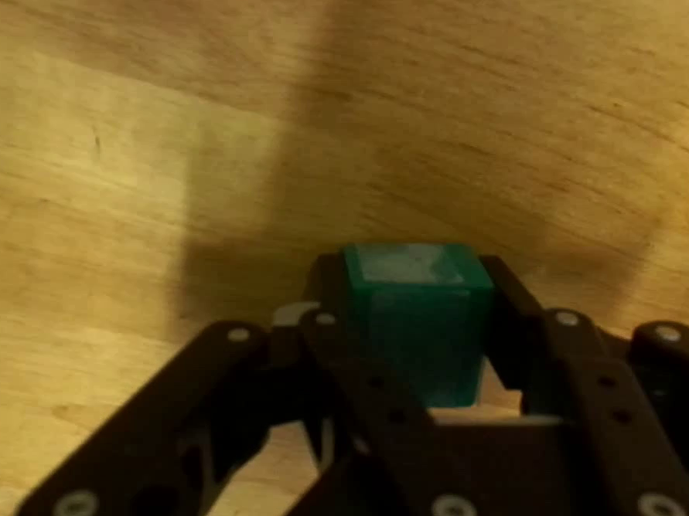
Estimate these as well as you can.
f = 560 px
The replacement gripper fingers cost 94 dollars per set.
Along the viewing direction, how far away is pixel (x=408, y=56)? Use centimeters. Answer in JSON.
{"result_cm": 14.5}
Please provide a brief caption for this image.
Robotic gripper holding a block
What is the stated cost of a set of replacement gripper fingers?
The stated cost is 94 dollars per set.
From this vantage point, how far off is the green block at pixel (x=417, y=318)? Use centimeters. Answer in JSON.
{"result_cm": 14.8}
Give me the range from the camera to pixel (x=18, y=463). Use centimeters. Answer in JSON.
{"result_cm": 19.3}
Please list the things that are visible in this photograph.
A green block, a black robotic gripper and a wooden surface are visible.
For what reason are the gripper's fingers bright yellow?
They are black, not yellow.
